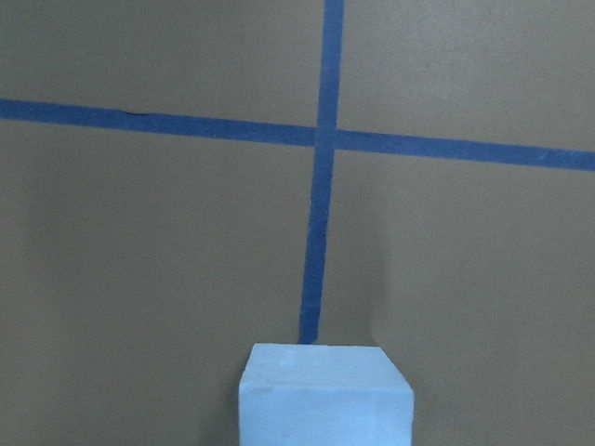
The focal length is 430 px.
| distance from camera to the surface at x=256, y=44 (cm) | 21.6 |
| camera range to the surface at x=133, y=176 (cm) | 21.2 |
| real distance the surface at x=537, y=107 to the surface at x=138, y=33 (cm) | 20.4 |
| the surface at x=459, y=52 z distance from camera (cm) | 21.7 |
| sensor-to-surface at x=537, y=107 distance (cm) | 21.7 |
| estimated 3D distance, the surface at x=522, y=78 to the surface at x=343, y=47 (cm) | 9.2 |
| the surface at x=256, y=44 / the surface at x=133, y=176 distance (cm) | 9.0 |
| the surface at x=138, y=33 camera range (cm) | 21.5 |
